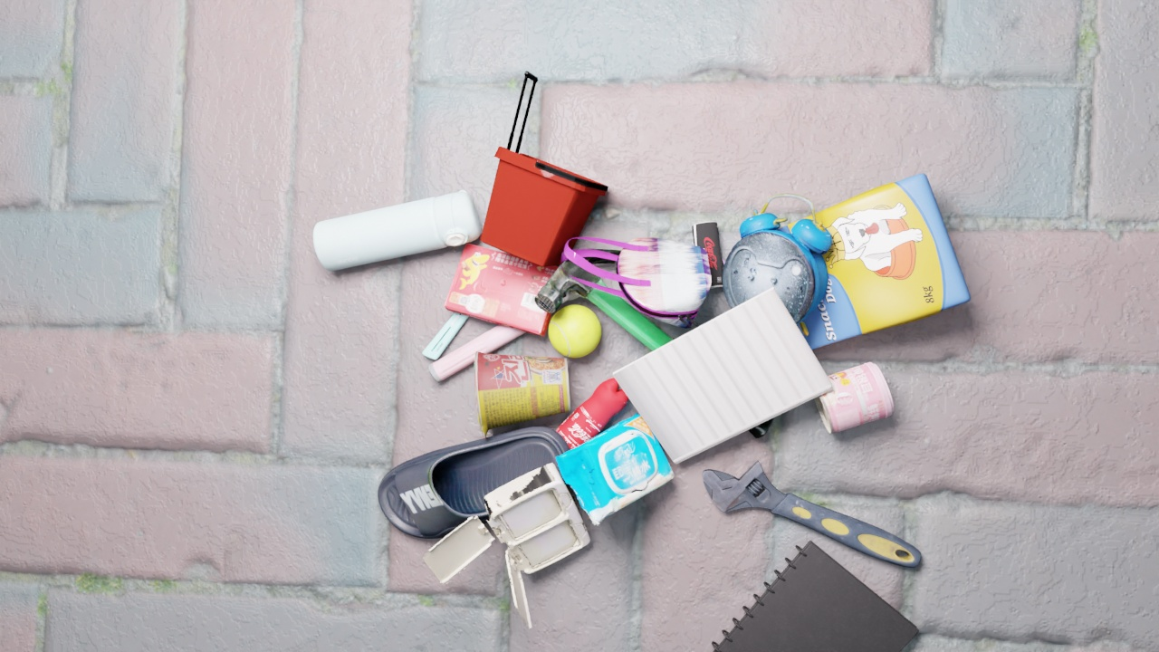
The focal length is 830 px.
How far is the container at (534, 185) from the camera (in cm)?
98.8
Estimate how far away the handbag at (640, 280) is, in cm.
97.3
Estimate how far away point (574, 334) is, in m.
0.990
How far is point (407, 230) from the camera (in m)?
1.020
